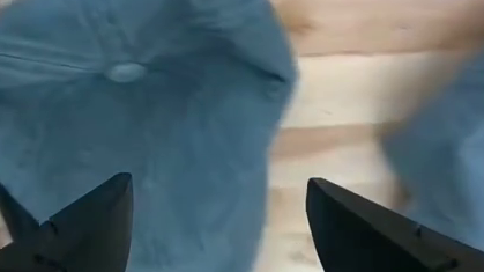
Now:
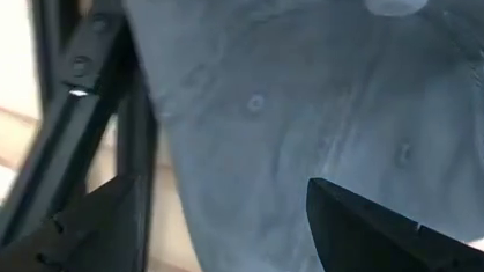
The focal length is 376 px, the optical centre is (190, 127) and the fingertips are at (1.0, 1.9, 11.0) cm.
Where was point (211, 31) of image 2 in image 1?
[25, 126]
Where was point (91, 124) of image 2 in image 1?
out of view
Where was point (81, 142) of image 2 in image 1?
out of view
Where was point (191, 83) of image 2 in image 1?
[25, 164]
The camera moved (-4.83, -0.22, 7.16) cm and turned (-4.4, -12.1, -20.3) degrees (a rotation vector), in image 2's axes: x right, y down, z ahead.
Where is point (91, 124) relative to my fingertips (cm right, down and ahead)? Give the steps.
In image 1: out of view, so can't triangulate
Depth ≈ 18.3 cm
Right of the camera = (x - centre x) × depth / focal length = (91 - 190) × 18.3 / 376 = -4.8 cm
Down from the camera = (y - centre y) × depth / focal length = (124 - 127) × 18.3 / 376 = -0.1 cm
Offset = (right, down, depth) - fingertips = (-4.8, -0.1, 18.3) - (1.0, 1.9, 11.0) = (-5.8, -2.0, 7.3) cm
Between the fingers? no
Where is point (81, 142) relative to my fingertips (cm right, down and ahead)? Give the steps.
In image 1: out of view, so can't triangulate
Depth ≈ 18.1 cm
Right of the camera = (x - centre x) × depth / focal length = (81 - 190) × 18.1 / 376 = -5.2 cm
Down from the camera = (y - centre y) × depth / focal length = (142 - 127) × 18.1 / 376 = 0.7 cm
Offset = (right, down, depth) - fingertips = (-5.2, 0.7, 18.1) - (1.0, 1.9, 11.0) = (-6.2, -1.2, 7.1) cm
Between the fingers? no
